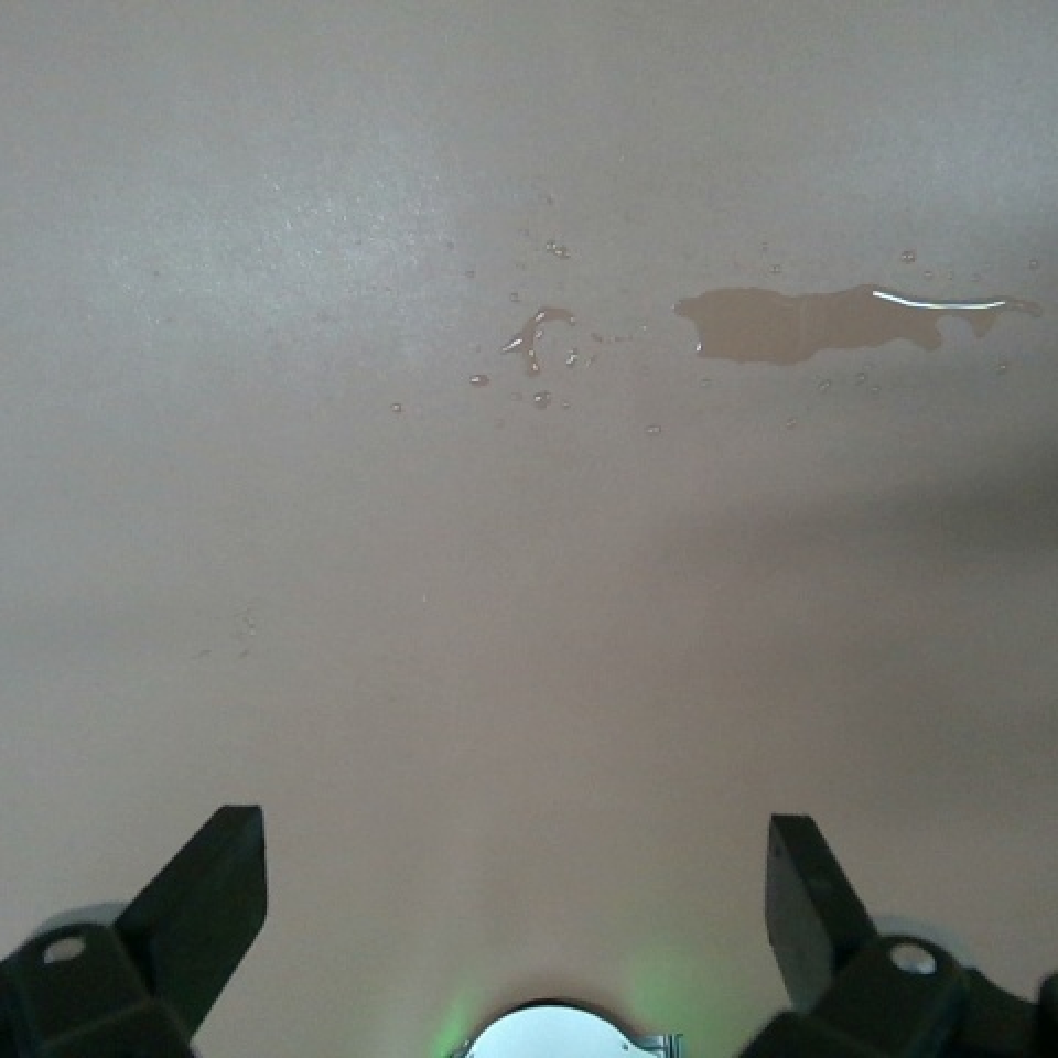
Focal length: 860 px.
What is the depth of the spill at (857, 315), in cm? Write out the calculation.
Actual span ≈ 3.9 cm
Endpoints: (857, 287), (858, 349)
Span in pixels = √((858 − 857)² + (349 − 287)²) = 62 px
Distance = focal length × actual span ÷ span in pixels = 860 × 3.9 ÷ 62 = 54.1 cm
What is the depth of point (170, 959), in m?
0.117
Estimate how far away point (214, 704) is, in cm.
62.9
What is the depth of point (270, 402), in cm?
56.8
